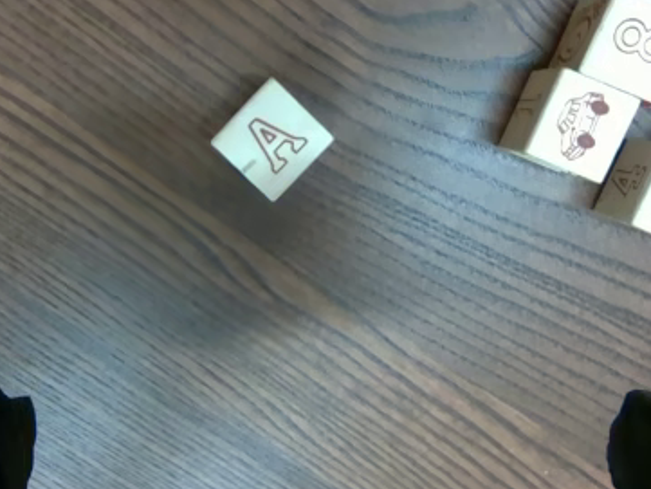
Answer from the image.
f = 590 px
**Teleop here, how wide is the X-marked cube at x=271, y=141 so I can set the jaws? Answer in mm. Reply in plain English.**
The X-marked cube at x=271, y=141 measures 29 mm across.

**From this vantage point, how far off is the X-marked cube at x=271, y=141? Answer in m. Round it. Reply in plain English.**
Along the camera's viewing axis, the X-marked cube at x=271, y=141 is 0.19 m out.

